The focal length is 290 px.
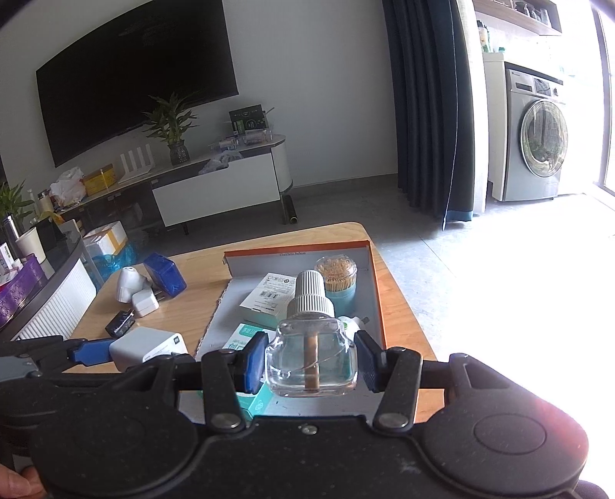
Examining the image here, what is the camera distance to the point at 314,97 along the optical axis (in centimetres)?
140.0

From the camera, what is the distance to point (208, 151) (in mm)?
1381

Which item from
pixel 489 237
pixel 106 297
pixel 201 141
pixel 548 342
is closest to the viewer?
pixel 106 297

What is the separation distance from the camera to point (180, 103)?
120.8 centimetres

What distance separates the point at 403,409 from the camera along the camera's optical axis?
2.39 inches

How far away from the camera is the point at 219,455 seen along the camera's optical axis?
0.045 m

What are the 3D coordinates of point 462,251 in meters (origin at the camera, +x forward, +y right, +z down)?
(1.074, 0.638, -0.075)

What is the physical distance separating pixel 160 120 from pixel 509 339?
68.21 inches

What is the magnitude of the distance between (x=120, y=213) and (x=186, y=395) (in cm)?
144.0

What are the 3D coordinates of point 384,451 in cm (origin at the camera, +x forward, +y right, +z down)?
(4.7, 1.5, 3.6)

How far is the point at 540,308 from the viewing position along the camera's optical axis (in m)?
0.761

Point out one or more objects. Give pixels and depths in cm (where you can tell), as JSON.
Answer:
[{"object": "clear glass bottle", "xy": [311, 357]}, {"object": "charger", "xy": [148, 346], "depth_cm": 16.4}]

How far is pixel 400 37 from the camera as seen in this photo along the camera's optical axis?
3.378 ft

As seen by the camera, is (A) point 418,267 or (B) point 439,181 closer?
(A) point 418,267

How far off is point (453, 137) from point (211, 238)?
127.1 centimetres

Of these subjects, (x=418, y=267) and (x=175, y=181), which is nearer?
(x=418, y=267)

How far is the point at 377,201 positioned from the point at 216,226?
93.4 centimetres

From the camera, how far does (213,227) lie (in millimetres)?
1589
